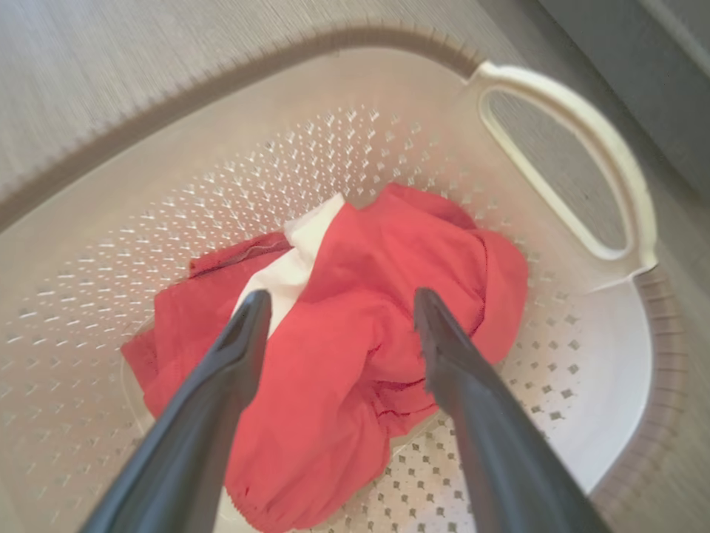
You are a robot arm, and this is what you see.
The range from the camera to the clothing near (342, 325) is 18.8 cm.
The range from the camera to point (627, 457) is 14.3 cm.
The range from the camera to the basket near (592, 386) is 17.1 cm.
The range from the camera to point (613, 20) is 24.2 cm.
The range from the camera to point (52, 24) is 32.7 cm.
